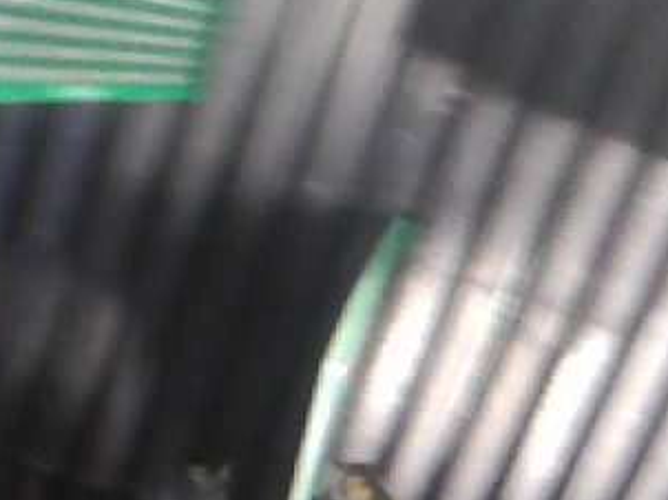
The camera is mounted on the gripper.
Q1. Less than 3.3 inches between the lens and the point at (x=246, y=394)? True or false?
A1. false

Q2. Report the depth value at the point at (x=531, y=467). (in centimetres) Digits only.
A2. 18.6

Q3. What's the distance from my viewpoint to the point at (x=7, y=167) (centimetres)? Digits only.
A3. 17.1

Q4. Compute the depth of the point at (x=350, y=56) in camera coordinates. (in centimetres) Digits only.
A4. 17.2

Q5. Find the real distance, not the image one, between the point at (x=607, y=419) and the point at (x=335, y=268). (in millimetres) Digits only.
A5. 53

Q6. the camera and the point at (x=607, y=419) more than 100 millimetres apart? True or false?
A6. true

